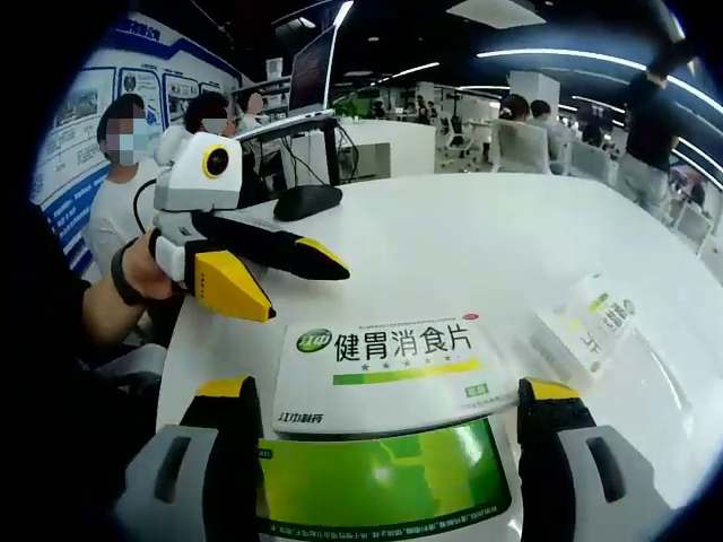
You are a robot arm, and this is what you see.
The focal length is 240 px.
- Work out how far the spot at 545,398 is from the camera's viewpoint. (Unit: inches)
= 2.9
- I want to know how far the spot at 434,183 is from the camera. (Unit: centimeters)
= 41.2
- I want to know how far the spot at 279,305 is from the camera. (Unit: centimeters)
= 18.5
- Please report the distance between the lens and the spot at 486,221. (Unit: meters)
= 0.291
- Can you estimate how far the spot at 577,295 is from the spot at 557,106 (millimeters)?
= 4996
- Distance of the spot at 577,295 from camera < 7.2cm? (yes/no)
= No.
